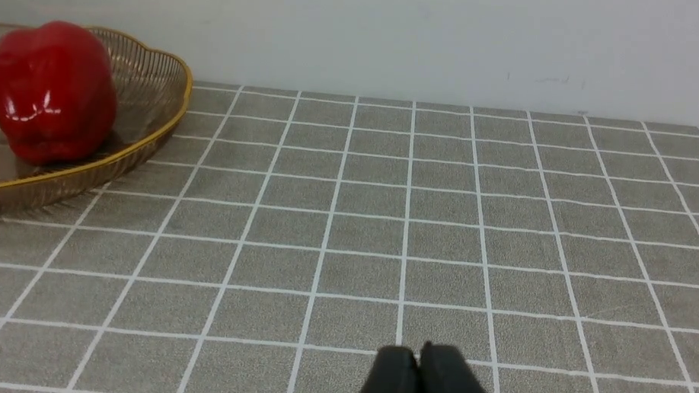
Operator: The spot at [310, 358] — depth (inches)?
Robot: 12.6 in.
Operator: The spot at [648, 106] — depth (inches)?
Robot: 21.5 in.
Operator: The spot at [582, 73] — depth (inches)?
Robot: 21.1 in.
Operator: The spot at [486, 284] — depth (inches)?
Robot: 14.5 in.
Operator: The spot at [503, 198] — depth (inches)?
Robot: 17.5 in.
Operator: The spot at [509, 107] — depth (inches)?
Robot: 22.1 in.
